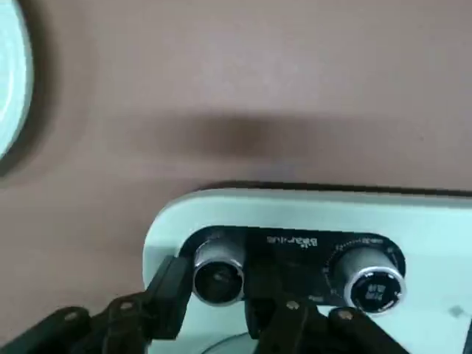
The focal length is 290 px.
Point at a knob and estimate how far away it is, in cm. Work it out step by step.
Position in the image: (369, 282)
Edges: (344, 298), (392, 263)
Size in the image = √((392 − 344)² + (298 − 263)²) = 59 px
Actual size ≈ 3.1 cm
Distance = focal length × actual size ÷ size in the image = 290 × 3.1 ÷ 59 = 15.2 cm
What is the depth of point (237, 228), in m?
0.167
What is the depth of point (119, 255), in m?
0.238
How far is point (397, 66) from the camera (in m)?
0.191
